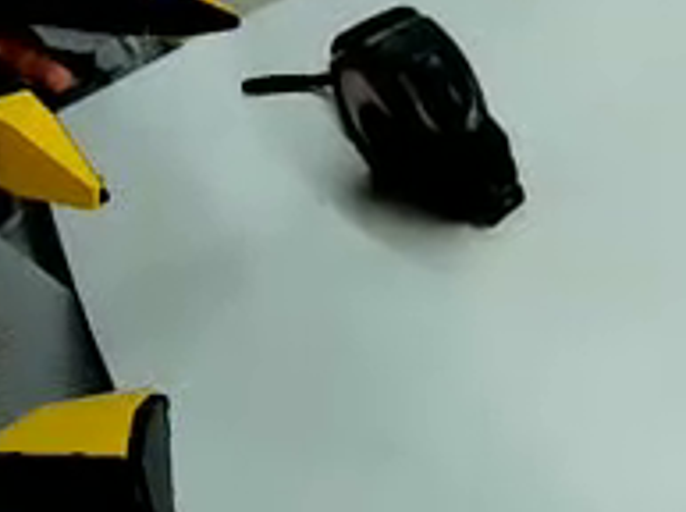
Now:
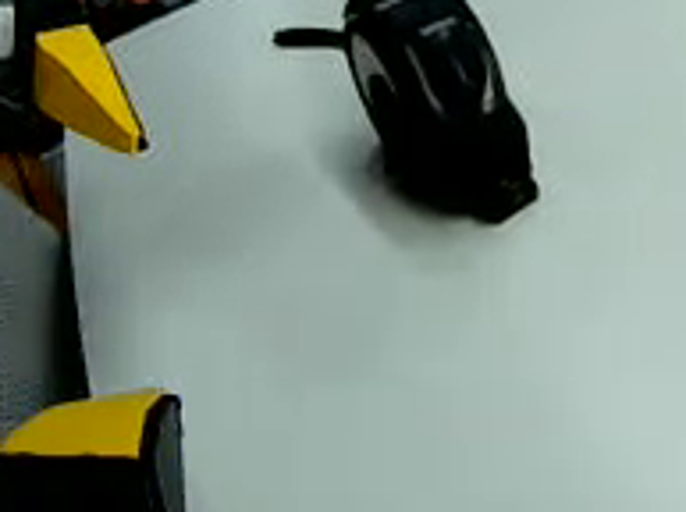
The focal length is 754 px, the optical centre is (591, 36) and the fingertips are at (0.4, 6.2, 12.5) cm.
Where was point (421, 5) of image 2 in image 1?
[406, 36]
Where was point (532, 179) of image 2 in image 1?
[519, 184]
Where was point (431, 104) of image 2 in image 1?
[427, 124]
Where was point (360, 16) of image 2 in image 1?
[348, 51]
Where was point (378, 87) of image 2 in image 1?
[370, 114]
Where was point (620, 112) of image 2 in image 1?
[585, 123]
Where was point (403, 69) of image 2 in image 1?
[397, 94]
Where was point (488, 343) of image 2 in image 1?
[483, 351]
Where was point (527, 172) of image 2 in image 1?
[514, 177]
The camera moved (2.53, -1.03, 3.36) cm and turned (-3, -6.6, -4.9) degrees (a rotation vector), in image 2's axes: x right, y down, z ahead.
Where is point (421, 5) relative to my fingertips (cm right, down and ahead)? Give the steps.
Match in image 1: (406, 36)
Lens distortion: small
Corrected for the turn = (406, 36) rotated by (3, 6.6, 4.9) degrees = (498, -15)
Parallax in x = 498 - 421 = 77 px
Pixels from centre = 498 - 591 = -93 px
Depth = (focal length · move right - pixels from centre · move ahead) / parallax = (754 · 2.53 - (-93) · 3.36) / 77 = (1907.62 - (-312.48)) / 77 = 2220.1 / 77 = 28.8 cm
Right of the camera = (x - centre x) · depth / focal length = (421 - 591) · 28.8 / 754 = -6.5 cm
Down from the camera = (y - centre y) · depth / focal length = (5 - 36) · 28.8 / 754 = -1.2 cm
Offset = (right, down, depth) - fingertips = (-6.5, -1.2, 28.8) - (0.4, 6.2, 12.5) = (-6.9, -7.4, 16.3) cm
Between the fingers? no
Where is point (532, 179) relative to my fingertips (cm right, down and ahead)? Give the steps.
Match in image 1: (519, 184)
Lens distortion: small
Corrected for the turn = (519, 184) rotated by (3, 6.6, 4.9) degrees = (596, 140)
Parallax in x = 596 - 532 = 64 px
Pixels from centre = 596 - 591 = 5 px
Depth = (focal length · move right - pixels from centre · move ahead) / parallax = (754 · 2.53 - 5 · 3.36) / 64 = (1907.62 - 16.8) / 64 = 1890.82 / 64 = 29.5 cm
Right of the camera = (x - centre x) · depth / focal length = (532 - 591) · 29.5 / 754 = -2.3 cm
Down from the camera = (y - centre y) · depth / focal length = (179 - 36) · 29.5 / 754 = 5.6 cm
Offset = (right, down, depth) - fingertips = (-2.3, 5.6, 29.5) - (0.4, 6.2, 12.5) = (-2.7, -0.6, 17.0) cm
Between the fingers? no
